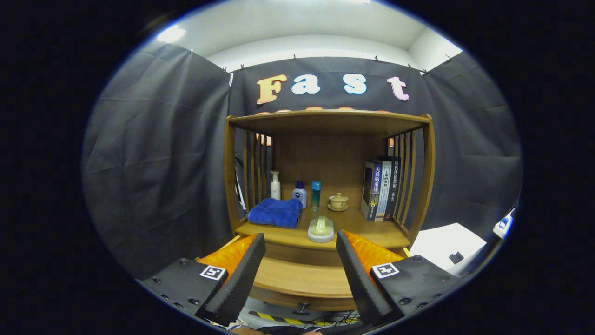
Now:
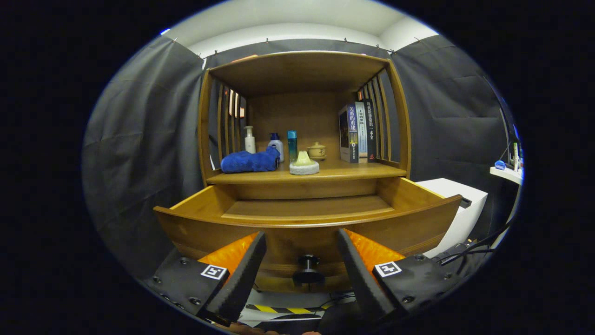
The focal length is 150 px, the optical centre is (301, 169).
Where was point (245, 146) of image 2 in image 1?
[271, 191]
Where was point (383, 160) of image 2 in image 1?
[397, 222]
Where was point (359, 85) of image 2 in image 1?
[390, 134]
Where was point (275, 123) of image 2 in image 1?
[301, 168]
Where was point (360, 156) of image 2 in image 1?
[377, 216]
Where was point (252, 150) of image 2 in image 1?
[277, 197]
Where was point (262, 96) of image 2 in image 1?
[289, 136]
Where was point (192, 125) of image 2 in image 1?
[220, 147]
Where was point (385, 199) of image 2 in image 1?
hidden
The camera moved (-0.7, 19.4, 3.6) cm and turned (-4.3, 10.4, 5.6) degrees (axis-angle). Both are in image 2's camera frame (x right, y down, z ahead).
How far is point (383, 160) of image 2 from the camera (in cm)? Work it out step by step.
Same point in image 1: (397, 222)
Lens distortion: too large to triangulate
Depth by eye ≈ 46.4 cm
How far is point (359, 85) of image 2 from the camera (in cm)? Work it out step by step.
Same point in image 1: (390, 134)
Lens distortion: too large to triangulate
Depth by eye ≈ 53.5 cm
